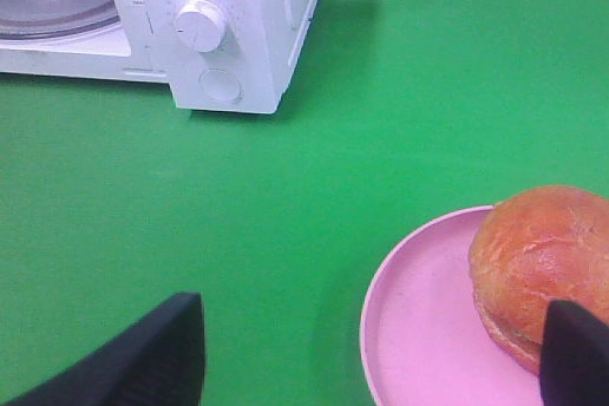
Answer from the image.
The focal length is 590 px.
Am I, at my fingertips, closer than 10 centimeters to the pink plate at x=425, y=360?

No

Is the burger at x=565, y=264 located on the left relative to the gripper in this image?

No

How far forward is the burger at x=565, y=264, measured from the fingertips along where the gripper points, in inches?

Estimated 7.1 inches.

